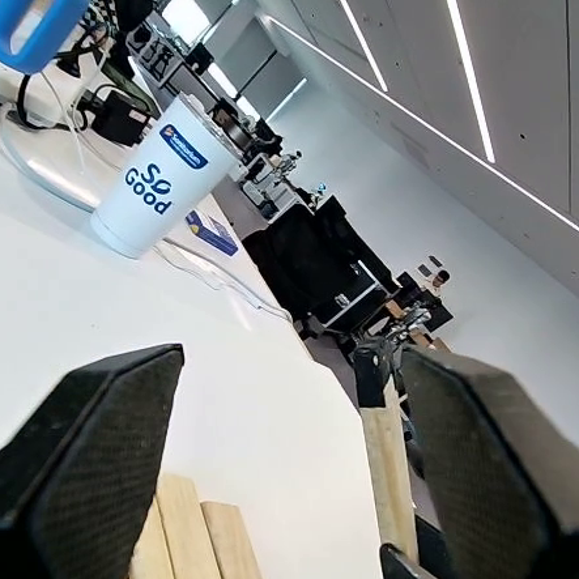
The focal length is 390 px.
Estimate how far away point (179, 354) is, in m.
0.099
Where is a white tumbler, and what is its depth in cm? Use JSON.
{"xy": [183, 157], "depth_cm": 40.2}
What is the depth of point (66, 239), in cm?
38.2
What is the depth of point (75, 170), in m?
0.504
